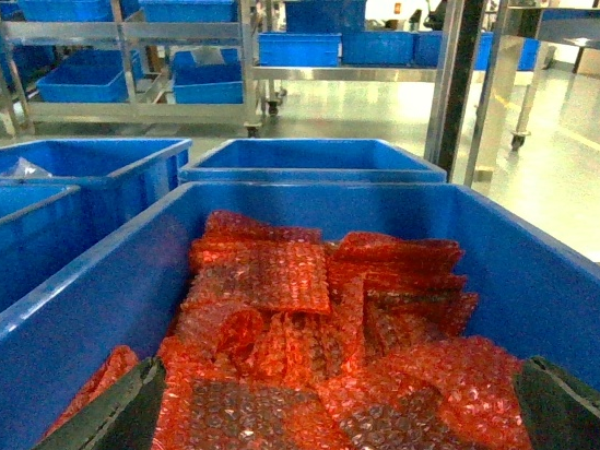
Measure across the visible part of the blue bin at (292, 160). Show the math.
True size: about 35.4 cm
Edges: (198, 161), (423, 160)
Size in pixels = sqrt((423 - 198)^2 + (161 - 160)^2) = 225 px
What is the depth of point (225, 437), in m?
0.23
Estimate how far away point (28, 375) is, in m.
0.22
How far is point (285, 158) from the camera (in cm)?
99.5
